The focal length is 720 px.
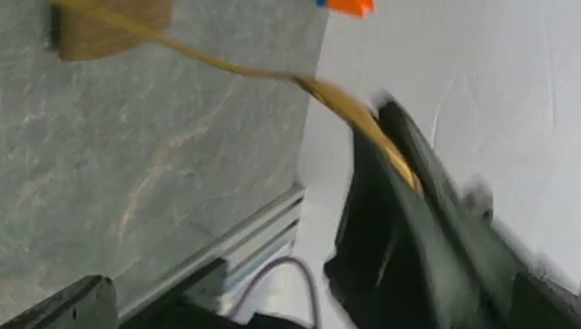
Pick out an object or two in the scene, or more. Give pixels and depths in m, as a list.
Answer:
- spoon [219,58]: 0.552 m

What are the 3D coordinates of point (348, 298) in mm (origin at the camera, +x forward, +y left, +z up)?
(275, -23, -52)

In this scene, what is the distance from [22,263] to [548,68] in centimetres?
54.2

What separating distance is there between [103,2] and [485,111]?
0.50m

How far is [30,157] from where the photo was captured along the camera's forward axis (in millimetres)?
383

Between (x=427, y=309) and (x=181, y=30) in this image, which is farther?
(x=181, y=30)

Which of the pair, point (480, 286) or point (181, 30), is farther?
point (181, 30)

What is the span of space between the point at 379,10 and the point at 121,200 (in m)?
0.40

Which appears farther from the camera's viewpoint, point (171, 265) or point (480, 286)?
point (171, 265)

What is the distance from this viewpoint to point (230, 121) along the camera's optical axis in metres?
0.60

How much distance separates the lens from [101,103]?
0.43 metres

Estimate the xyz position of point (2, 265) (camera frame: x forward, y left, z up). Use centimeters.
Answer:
(38.8, 15.5, -5.5)

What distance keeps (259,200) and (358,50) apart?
202mm

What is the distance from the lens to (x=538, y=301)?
0.12 meters

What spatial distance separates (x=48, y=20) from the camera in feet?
1.20

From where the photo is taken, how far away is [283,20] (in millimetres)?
646

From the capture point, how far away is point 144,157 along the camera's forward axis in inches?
19.46

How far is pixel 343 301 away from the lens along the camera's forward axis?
0.28 m
